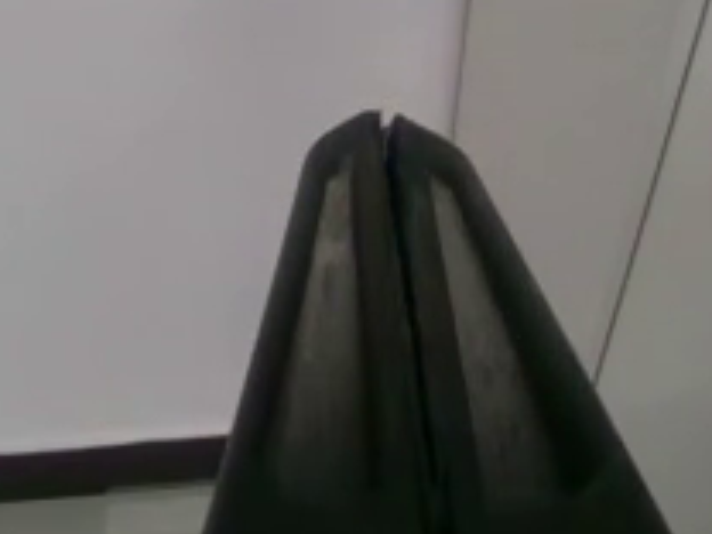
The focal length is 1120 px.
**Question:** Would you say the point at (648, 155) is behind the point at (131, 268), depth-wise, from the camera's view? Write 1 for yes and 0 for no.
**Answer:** 0

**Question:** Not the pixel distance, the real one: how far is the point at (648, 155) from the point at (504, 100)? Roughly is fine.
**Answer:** 208mm

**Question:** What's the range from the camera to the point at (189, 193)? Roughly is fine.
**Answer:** 845mm

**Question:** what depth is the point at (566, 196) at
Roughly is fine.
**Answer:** 594mm

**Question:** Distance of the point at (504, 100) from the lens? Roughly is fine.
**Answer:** 684mm

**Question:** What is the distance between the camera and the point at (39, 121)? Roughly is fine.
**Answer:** 772mm

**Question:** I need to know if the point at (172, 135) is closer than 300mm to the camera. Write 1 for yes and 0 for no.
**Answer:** 0

